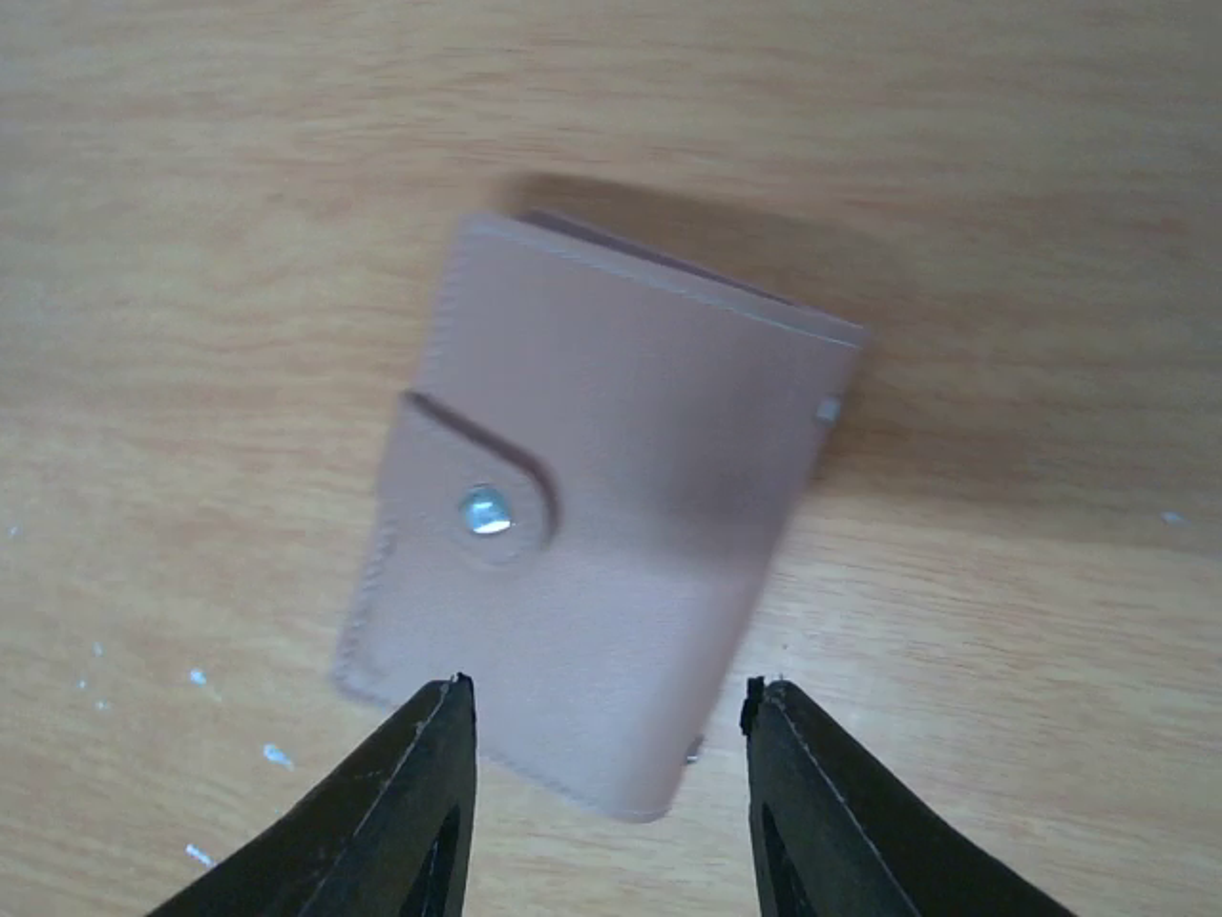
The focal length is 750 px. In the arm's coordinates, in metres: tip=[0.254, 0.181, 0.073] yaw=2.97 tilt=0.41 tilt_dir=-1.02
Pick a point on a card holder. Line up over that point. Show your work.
Card holder: pixel (617, 415)
Spot straight below the gripper: (675, 609)
Gap right in the picture ≈ -0.011 m
Gap up in the picture ≈ 0.034 m
Picture right, in the arm's axes = (cos(yaw), sin(yaw)) = (cos(2.97), sin(2.97)) = (-0.985, 0.171)
Picture up, in the arm's axes = (-sin(yaw), cos(yaw)) = (-0.171, -0.985)
Move = gap right × picture right + gap up × picture up = -0.011 × (-0.985, 0.171) + 0.034 × (-0.171, -0.985) = (0.005, -0.035) m
New position = tip + move = (0.254, 0.181) + (0.005, -0.035) = (0.259, 0.146) m
Length of the move = √(0.005² + (-0.035)²) = 0.035 m
Already lined up (within 0.02 m)? 0.035 ≥ 0.02, so no
